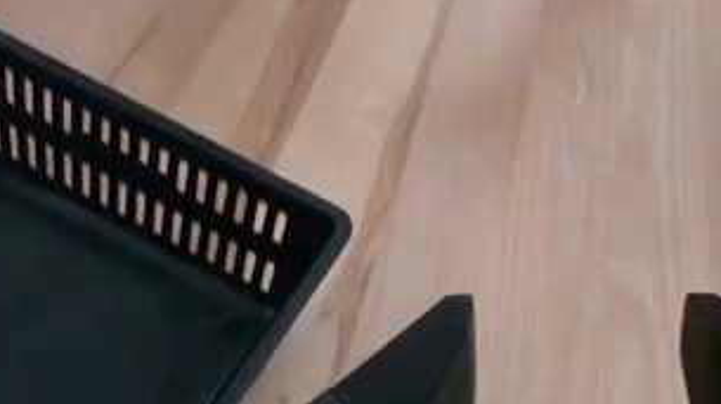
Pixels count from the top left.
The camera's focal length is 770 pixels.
- Which of point column 140, row 154 and point column 646, row 86 is at the front, depth-wise?
- Point column 140, row 154, by the look of it.
- In three-dimensional space, how far apart are point column 660, row 331 and point column 634, row 353? Use cm.
- That's roughly 1.6 centimetres.
- Estimate the real-world distance between point column 135, row 5 and point column 195, row 105. Use cm.
- Somewhere around 5.9 centimetres.
- need distance point column 140, row 154 to point column 646, row 86
Use cm.
- approx 24.2 centimetres
- I need to know if point column 135, row 5 is closer than 20 centimetres to the camera.
- no
